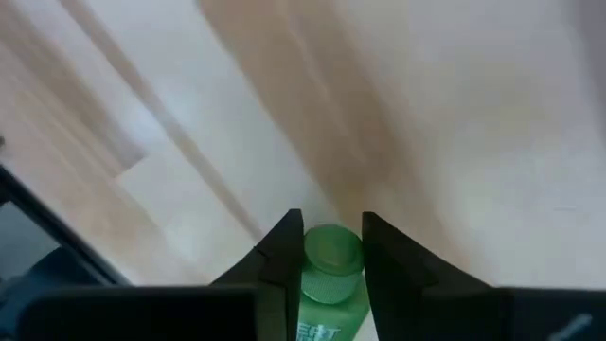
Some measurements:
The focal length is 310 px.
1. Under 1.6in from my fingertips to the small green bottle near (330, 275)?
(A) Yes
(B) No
A
